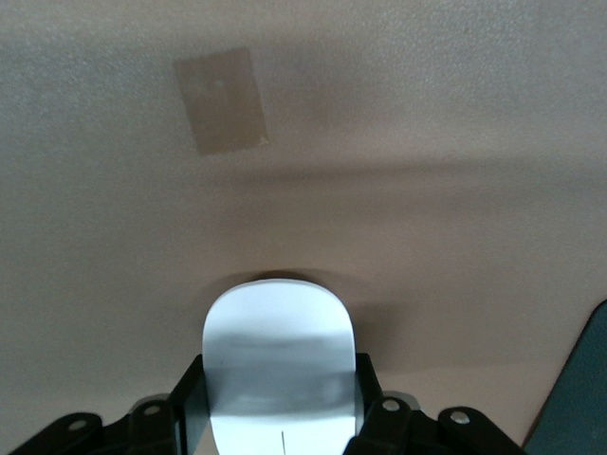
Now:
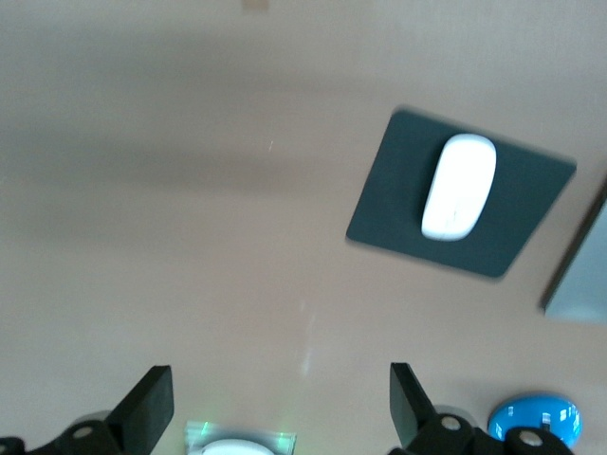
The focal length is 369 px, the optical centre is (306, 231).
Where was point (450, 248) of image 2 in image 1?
out of view
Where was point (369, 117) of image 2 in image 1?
[536, 329]
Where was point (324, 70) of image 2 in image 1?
[425, 256]
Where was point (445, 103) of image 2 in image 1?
out of view
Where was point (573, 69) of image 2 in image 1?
out of view
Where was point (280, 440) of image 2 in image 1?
out of view
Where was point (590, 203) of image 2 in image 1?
out of view
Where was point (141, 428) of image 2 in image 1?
on the gripper
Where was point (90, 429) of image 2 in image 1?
on the gripper
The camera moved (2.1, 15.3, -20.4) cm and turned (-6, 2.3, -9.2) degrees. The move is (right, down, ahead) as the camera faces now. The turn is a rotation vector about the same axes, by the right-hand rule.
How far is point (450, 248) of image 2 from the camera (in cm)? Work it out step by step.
In image 1: out of view, so can't triangulate
Depth ≈ 43.8 cm
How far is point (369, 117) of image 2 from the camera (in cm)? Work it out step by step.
In image 1: (536, 329)
Lens distortion: small
Corrected for the turn = (536, 329) rotated by (6, -2.3, 9.2) degrees = (496, 319)
Disparity in y = 319 − 117 = 202 px
Pixels from centre = 319 − 231 = 88 px
Depth = (focal length × move down − pixels from centre × move ahead) ÷ disparity = (369 × 15.3 − 88 × (-20.4)) ÷ 202 = (5645.7 − (-1795.2)) ÷ 202 = 7440.9 ÷ 202 = 36.8 cm
